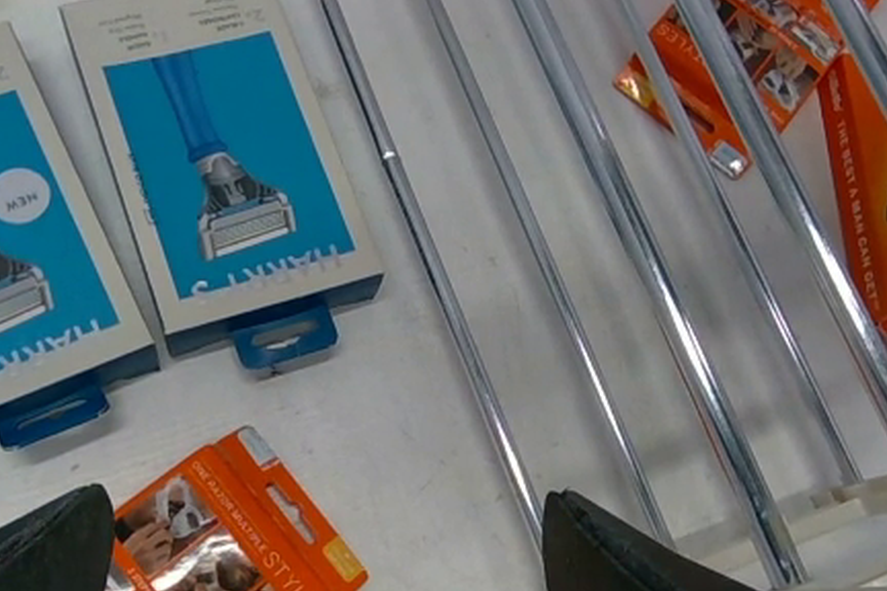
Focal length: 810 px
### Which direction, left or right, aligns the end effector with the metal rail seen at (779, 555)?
For the metal rail seen at (779, 555), it's right.

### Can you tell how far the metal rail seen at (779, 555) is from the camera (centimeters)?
Roughly 22.9 cm from the viewpoint.

